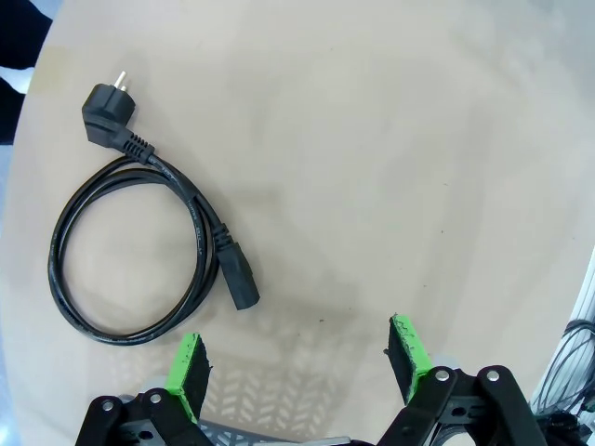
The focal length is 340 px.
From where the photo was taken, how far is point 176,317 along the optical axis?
0.235 metres

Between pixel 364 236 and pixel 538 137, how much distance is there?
194mm

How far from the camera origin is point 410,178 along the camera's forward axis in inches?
9.63

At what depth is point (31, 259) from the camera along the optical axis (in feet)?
0.764

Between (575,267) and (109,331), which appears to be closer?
(109,331)

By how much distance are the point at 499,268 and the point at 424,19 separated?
8.82 inches

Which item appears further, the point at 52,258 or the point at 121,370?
the point at 121,370

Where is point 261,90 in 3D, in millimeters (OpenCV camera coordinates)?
(-25, -99, 228)

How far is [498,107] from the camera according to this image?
0.787 feet

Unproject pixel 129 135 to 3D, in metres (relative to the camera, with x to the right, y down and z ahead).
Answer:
(-0.113, -0.062, 0.202)

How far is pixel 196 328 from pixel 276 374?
0.251 ft

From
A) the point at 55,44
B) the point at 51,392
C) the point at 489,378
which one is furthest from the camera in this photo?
the point at 51,392

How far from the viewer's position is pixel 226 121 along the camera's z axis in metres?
0.230

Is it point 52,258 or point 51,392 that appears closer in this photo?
point 52,258

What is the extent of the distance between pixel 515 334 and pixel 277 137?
0.292 m

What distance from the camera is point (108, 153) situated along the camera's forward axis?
22.6 centimetres

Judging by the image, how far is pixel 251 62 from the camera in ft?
0.736

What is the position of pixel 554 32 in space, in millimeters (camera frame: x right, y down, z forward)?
(269, -203, 231)

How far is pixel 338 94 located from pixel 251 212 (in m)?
0.108

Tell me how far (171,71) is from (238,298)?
0.574 ft

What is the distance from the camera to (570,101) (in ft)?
0.796

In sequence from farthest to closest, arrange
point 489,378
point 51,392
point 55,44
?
point 51,392 > point 55,44 > point 489,378

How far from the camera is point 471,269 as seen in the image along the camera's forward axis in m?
0.260
